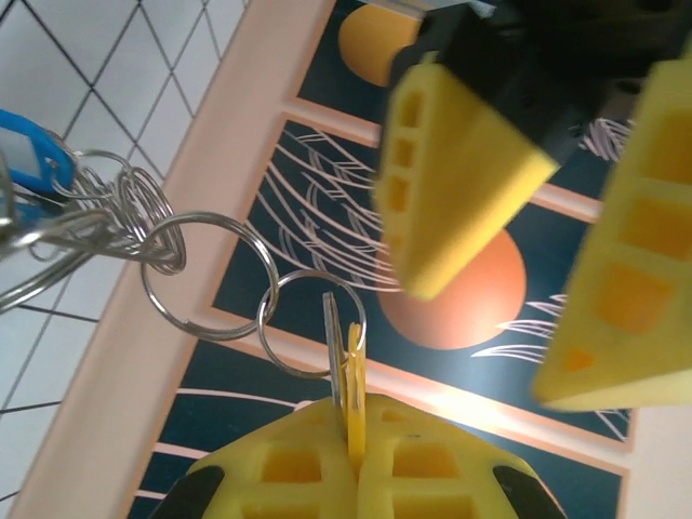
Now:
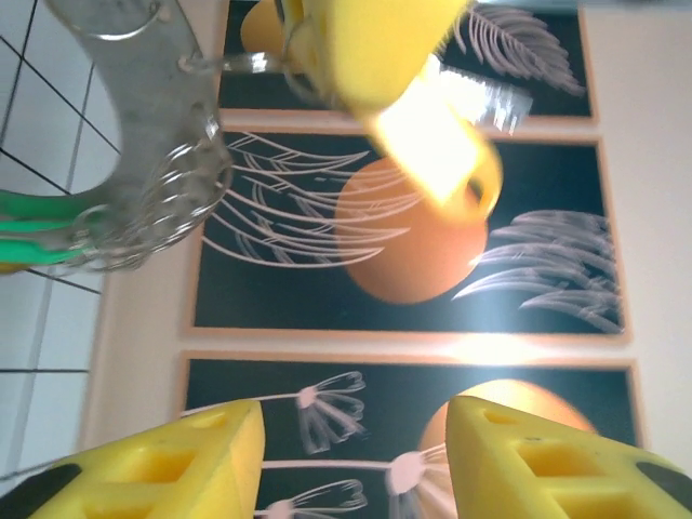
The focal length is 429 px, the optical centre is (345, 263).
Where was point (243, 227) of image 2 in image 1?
[289, 223]
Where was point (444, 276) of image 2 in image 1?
[470, 331]
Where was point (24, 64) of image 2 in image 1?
[139, 9]
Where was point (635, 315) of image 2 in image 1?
[640, 426]
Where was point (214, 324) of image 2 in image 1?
[230, 310]
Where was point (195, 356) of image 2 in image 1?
[204, 336]
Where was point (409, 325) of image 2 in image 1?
[421, 370]
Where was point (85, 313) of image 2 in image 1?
[113, 263]
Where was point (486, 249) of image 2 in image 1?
[517, 317]
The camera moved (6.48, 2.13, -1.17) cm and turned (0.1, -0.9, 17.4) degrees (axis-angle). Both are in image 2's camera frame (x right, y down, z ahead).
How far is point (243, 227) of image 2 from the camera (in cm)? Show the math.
In image 1: (289, 223)
Lens distortion: small
Without the rotation = (289, 223) rotated by (-0.1, 0.9, -17.4) degrees = (286, 241)
Parallax in x = 286 - 243 = 43 px
Pixels from centre = 286 - 345 = -59 px
Depth = (focal length × move right - pixels from centre × move ahead) / parallax = (429 × 6.48 - (-59) × (-1.17)) / 43 = (2779.92 - 69.03) / 43 = 2710.89 / 43 = 63.0 cm
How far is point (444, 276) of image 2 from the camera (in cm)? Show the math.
In image 1: (470, 331)
Lens distortion: small
Without the rotation = (470, 331) rotated by (-0.1, 0.9, -17.4) degrees = (492, 290)
Parallax in x = 492 - 444 = 48 px
Pixels from centre = 492 - 345 = 147 px
Depth = (focal length × move right - pixels from centre × move ahead) / parallax = (429 × 6.48 - 147 × (-1.17)) / 48 = (2779.92 - (-171.99)) / 48 = 2951.91 / 48 = 61.5 cm
